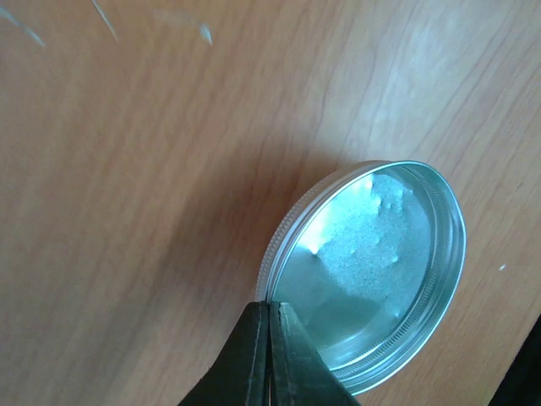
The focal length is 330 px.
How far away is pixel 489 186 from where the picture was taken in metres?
0.155

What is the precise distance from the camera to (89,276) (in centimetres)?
12.3

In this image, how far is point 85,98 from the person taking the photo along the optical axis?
0.111 m

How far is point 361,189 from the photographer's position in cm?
11.5

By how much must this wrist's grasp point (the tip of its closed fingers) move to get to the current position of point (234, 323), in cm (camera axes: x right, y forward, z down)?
(-1.5, 4.5, 1.6)

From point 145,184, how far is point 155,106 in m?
0.028

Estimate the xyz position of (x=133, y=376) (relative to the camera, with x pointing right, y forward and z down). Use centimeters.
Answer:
(-5.5, 13.5, 7.1)

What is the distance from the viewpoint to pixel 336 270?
123 millimetres

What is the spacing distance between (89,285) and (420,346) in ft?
0.437

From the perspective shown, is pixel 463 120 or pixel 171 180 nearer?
pixel 171 180

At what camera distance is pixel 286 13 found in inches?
4.71

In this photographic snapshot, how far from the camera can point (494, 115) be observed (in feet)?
0.485

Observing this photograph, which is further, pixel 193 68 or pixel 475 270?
pixel 475 270

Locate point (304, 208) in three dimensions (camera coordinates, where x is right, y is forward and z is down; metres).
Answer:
(0.011, 0.099, 0.001)

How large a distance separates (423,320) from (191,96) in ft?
0.418

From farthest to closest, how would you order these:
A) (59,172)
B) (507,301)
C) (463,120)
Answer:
1. (507,301)
2. (463,120)
3. (59,172)

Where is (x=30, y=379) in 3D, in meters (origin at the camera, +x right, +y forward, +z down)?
(-0.091, 0.126, 0.067)

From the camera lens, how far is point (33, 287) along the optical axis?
119mm

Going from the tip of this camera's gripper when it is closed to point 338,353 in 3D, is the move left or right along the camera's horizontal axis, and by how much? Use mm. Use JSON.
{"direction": "right", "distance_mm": 27}

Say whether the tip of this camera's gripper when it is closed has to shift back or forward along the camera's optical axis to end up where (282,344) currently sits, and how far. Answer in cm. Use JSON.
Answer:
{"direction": "back", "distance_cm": 2.7}

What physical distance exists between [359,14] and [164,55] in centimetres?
7.5

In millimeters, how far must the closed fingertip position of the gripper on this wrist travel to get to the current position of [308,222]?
31

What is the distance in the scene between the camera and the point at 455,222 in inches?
5.03

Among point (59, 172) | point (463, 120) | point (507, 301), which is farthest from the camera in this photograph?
point (507, 301)

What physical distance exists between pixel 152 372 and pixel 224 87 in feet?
0.387

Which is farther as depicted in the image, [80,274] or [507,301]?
[507,301]

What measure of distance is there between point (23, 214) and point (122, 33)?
0.232 ft
